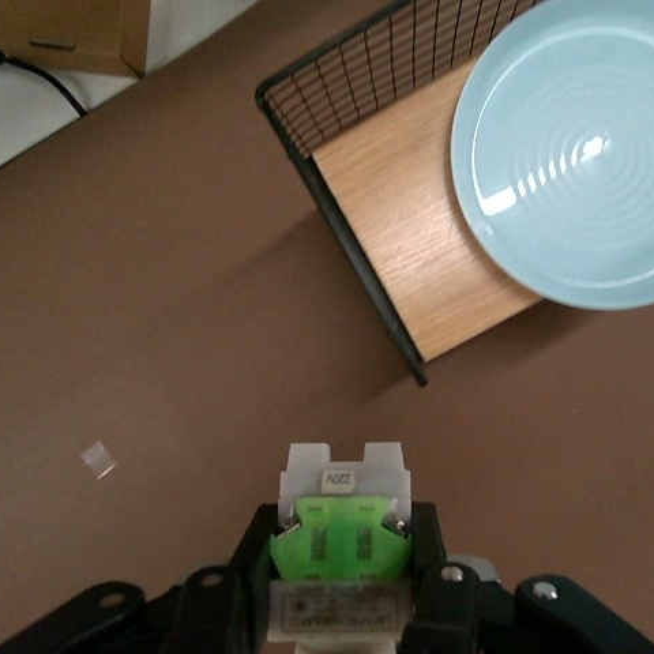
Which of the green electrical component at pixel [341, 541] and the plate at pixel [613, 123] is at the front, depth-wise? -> Should be the green electrical component.
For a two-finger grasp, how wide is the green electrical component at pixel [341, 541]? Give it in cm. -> I'd estimate 2 centimeters.
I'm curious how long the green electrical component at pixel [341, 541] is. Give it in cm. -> About 4 centimeters.
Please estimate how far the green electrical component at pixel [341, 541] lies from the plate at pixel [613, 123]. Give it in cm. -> About 30 centimeters, straight-line.
